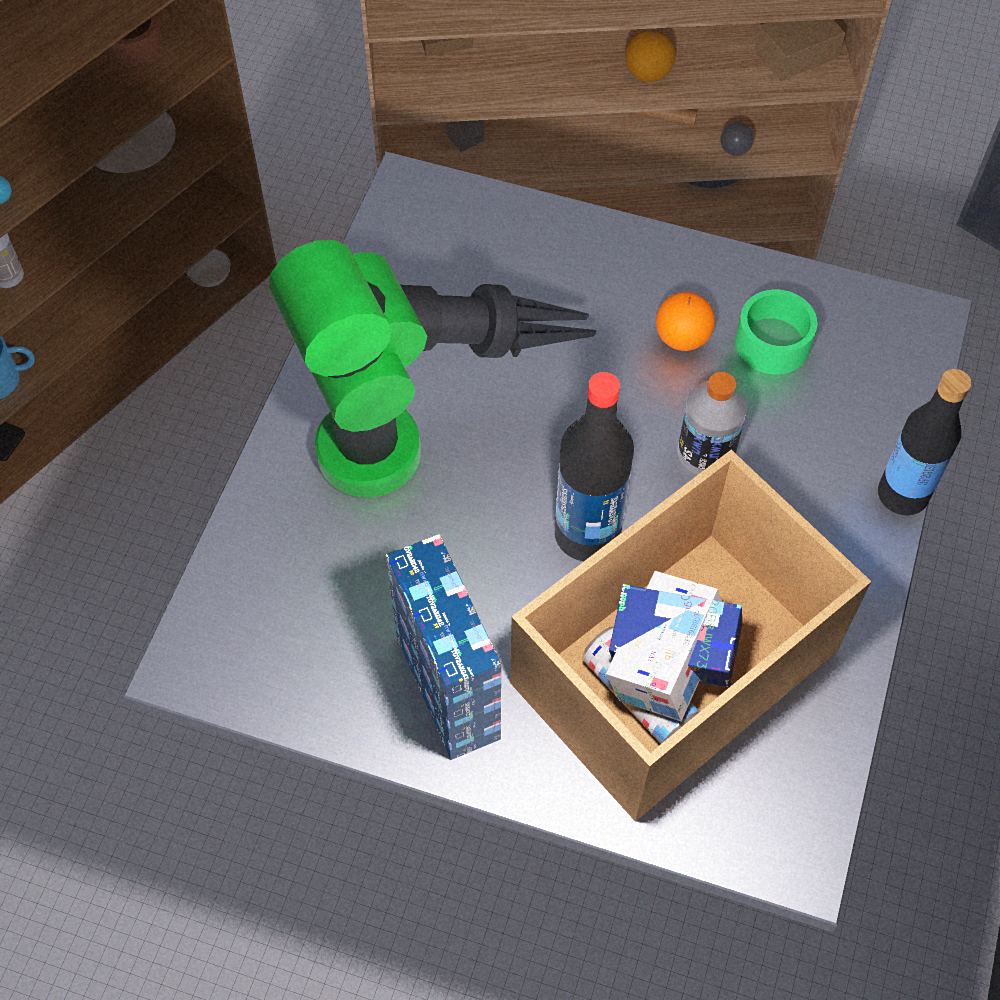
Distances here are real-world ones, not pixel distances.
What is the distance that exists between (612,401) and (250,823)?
1.191 metres

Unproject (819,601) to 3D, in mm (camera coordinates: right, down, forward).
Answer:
(338, 107, 1607)

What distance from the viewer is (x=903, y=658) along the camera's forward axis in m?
2.512

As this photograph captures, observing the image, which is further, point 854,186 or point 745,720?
point 854,186

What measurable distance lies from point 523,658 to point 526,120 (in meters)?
1.354

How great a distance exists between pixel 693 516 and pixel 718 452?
0.400ft

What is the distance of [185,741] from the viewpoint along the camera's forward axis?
2.438m

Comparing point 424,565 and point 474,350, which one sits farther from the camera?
point 474,350

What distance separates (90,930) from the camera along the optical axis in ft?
7.513

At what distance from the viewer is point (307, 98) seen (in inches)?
122.96

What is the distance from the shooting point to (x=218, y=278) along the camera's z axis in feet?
9.460

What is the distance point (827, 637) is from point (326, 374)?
1.899 feet

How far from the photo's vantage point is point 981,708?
246.9 cm

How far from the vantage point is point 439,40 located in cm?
244.4

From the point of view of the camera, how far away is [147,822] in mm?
2372

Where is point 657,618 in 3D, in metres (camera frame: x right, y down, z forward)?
(0.159, 0.120, 1.537)

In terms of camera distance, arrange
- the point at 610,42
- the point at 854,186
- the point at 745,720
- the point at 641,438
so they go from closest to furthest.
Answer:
the point at 745,720
the point at 641,438
the point at 610,42
the point at 854,186

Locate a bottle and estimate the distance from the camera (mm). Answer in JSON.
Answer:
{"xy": [925, 447], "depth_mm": 1623}
